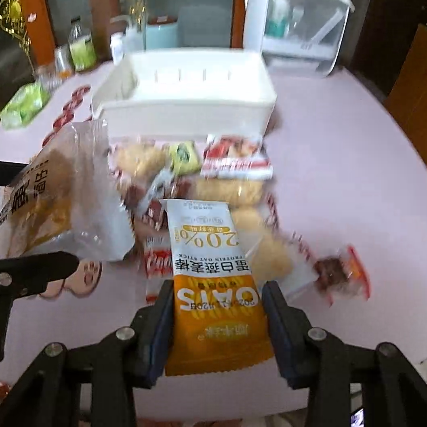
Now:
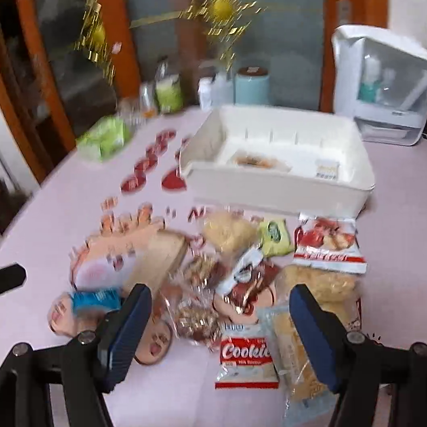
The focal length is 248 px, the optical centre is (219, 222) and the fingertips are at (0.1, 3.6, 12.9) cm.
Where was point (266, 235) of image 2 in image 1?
[176, 157]
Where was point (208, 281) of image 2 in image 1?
[125, 203]
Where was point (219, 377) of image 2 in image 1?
[148, 289]
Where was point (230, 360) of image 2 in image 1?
[155, 272]
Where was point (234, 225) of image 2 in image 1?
[145, 152]
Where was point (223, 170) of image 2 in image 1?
[131, 105]
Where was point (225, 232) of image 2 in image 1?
[137, 159]
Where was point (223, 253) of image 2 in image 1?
[136, 178]
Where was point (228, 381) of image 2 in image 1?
[155, 291]
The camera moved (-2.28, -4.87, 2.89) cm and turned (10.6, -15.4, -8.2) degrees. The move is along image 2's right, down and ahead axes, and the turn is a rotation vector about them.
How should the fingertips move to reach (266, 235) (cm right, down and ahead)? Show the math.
Same point in image 1: (176, 157)
Lens distortion: too large to triangulate
Depth ≈ 34.7 cm
Right of the camera = (x - centre x) · depth / focal length = (266 - 219) · 34.7 / 248 = 6.6 cm
Down from the camera = (y - centre y) · depth / focal length = (235 - 222) · 34.7 / 248 = 1.8 cm
Offset = (right, down, depth) - fingertips = (6.6, 1.8, 34.7) - (0.1, 3.6, 12.9) = (6.5, -1.8, 21.8) cm
Between the fingers? no
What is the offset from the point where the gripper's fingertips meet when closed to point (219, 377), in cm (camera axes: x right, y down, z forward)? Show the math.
Same point in image 1: (148, 289)
Lens distortion: too large to triangulate
Depth ≈ 22.9 cm
Right of the camera ≈ 0.0 cm
Down from the camera ≈ 16.8 cm
Offset = (right, down, depth) - fingertips = (0.0, 16.8, 22.9) - (0.1, 3.6, 12.9) = (-0.1, 13.2, 10.0) cm
Between the fingers? no
